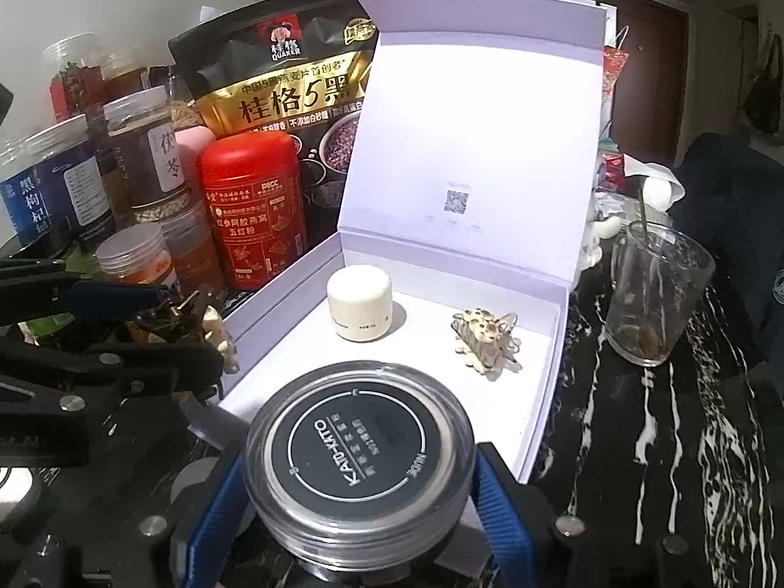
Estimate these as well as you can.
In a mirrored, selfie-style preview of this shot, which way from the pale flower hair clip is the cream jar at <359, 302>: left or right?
Right.
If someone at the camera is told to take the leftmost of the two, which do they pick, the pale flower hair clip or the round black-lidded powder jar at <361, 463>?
The round black-lidded powder jar.
